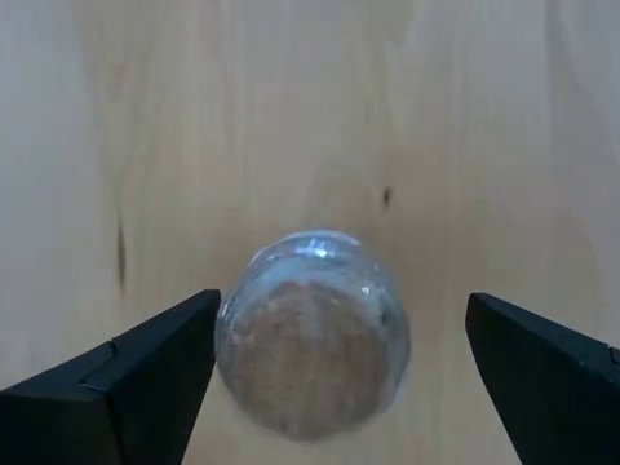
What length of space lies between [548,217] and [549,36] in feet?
0.172

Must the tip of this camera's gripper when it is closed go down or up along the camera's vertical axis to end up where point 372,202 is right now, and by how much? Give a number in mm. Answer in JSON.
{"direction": "up", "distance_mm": 30}

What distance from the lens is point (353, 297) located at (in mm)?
76

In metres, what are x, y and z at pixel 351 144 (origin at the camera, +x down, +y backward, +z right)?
(-0.027, -0.129, 0.013)

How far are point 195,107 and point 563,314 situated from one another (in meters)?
0.131

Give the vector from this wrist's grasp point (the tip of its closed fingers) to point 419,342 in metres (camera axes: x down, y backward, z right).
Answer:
(0.015, -0.023, 0.026)

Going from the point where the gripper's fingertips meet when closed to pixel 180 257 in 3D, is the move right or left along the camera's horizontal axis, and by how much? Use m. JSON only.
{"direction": "left", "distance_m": 0.051}

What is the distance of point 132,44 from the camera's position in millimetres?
132

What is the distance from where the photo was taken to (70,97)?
0.442 ft

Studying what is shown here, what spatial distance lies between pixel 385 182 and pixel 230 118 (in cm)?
5.2

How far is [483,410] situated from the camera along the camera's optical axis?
5.23 inches

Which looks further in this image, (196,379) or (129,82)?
(129,82)

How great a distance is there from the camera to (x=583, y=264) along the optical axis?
12.7 cm

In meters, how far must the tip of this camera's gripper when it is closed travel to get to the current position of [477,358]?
0.035

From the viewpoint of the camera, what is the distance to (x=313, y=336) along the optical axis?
7.5 centimetres

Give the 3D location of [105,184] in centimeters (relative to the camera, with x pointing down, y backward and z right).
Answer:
(-1.6, -13.6, -6.8)

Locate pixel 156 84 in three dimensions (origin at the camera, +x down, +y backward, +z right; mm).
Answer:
(-47, -132, -49)

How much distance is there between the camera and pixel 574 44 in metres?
0.121

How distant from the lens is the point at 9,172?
13.9 centimetres

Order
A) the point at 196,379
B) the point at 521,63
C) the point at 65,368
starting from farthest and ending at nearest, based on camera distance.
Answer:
the point at 521,63, the point at 196,379, the point at 65,368

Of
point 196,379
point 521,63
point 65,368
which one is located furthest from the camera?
point 521,63

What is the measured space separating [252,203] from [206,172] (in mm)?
18

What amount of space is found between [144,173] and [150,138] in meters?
0.011

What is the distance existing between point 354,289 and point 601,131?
98 mm

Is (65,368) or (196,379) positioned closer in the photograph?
(65,368)

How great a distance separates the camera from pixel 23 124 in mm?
137
